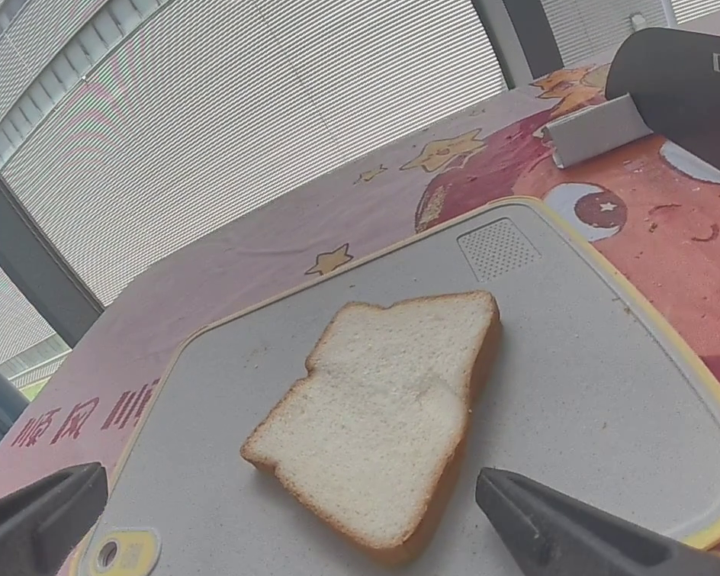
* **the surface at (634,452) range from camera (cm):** 8.5
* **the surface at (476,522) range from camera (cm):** 9.1
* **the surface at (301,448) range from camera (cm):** 11.8
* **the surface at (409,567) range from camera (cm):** 8.8
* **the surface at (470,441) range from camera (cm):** 10.9
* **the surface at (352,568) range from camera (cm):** 9.3
